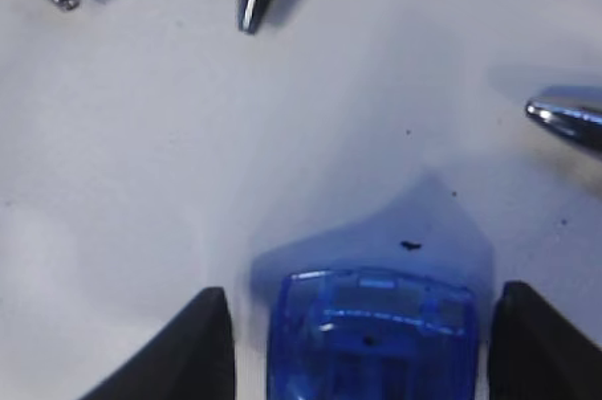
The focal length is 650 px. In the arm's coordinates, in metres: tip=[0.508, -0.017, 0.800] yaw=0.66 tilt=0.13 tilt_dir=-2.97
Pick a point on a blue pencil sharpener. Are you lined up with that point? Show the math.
Blue pencil sharpener: at (374, 383)
Going straight down, the gripper lands at: (356, 303)
Gap right in the picture ≈ 0.005 m
Gap up in the picture ≈ -0.009 m
Picture right, in the arm's axes = (cos(yaw), sin(yaw)) = (cos(0.66), sin(0.66)) = (0.790, 0.613)
Picture up, in the arm's axes = (-sin(yaw), cos(yaw)) = (-0.613, 0.790)
Move = gap right · picture right + gap up · picture up = 0.005 · (0.790, 0.613) + (-0.009) · (-0.613, 0.790) = (0.009, -0.004) m
Target = tip + move = (0.508, -0.017) + (0.009, -0.004) = (0.517, -0.021) m
Distance to move = √(0.009² + (-0.004)²) = 0.010 m
Lined up (within 0.02 m)? 0.010 < 0.02, so yes
